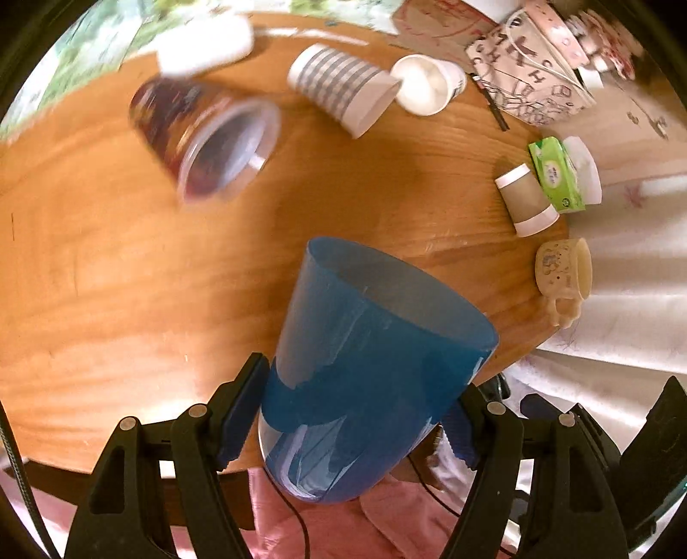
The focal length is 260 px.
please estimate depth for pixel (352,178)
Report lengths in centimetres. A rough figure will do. Estimated at 22 centimetres.
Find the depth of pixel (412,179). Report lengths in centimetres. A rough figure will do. Depth: 25 centimetres.
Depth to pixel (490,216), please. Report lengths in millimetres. 289 millimetres, roughly.
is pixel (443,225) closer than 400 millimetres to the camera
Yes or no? yes
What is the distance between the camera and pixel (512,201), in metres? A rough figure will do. Its depth is about 0.28 metres.
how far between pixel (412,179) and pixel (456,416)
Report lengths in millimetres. About 230 millimetres, straight-line.
